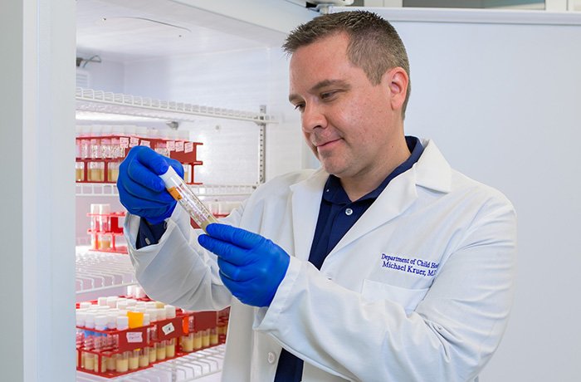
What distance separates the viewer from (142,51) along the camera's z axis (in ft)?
8.78

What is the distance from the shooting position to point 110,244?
97.5 inches

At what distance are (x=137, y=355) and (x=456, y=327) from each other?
1.33m

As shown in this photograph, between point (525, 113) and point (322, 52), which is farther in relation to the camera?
point (525, 113)

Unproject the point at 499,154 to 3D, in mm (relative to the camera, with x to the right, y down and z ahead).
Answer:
(740, -131, 2201)

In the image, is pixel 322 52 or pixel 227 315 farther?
pixel 227 315

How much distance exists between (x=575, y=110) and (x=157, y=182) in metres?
1.53

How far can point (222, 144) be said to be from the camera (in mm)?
2689

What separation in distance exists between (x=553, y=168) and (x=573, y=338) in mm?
597

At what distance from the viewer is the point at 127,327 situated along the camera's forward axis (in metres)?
2.16

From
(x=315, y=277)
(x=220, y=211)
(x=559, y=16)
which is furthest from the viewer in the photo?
(x=220, y=211)

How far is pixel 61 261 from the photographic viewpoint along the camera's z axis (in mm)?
1423

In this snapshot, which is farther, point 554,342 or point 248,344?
point 554,342

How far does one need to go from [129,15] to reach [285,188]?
2.67 feet

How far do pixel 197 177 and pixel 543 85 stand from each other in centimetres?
143

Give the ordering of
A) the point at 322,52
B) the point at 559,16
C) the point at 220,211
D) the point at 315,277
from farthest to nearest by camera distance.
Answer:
the point at 220,211
the point at 559,16
the point at 322,52
the point at 315,277

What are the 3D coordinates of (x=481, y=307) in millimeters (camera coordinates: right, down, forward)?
(419, 255, 1359)

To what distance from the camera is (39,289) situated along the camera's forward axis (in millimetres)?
1390

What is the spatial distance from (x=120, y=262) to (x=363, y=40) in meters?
1.34

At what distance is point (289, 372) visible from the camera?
1.52 metres

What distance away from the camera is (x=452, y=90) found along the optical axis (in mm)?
2211

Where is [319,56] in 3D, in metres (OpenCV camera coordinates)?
(0.07, -0.32, 1.49)

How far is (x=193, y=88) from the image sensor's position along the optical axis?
2.70 m
